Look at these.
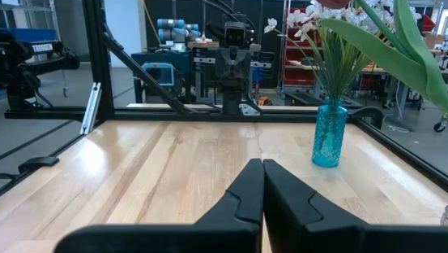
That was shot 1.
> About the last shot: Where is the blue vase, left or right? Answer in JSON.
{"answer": "right"}
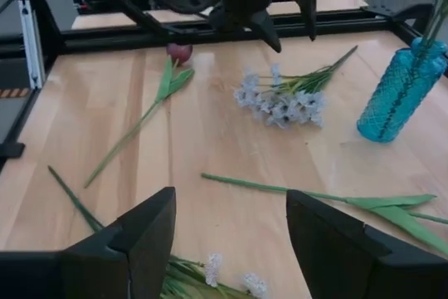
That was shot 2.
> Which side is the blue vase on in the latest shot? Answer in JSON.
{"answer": "right"}
